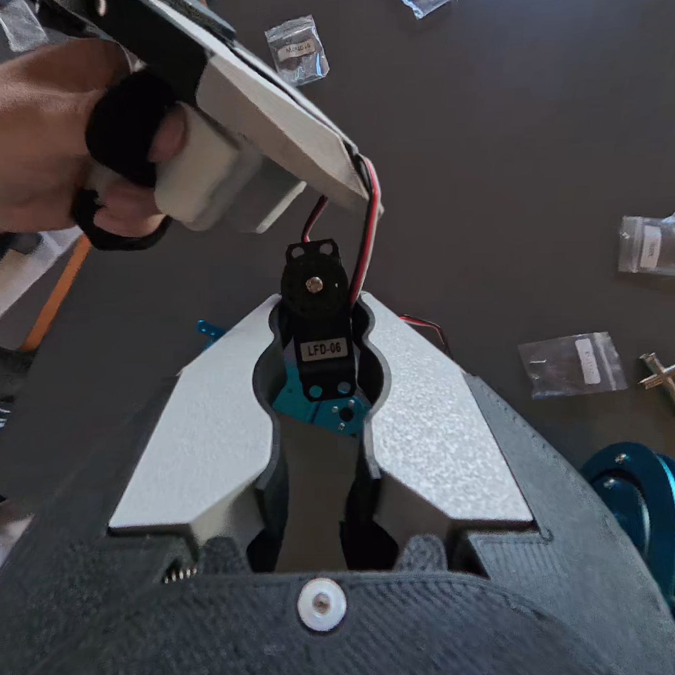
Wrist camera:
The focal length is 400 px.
Measured from the camera, pixel 75,376 is 294 mm away.
Between pixel 609,355 and pixel 100,133, the nearer to the camera turns out to be pixel 100,133.
When pixel 458,101 and pixel 542,441 are compared by camera distance, the farther is pixel 458,101.
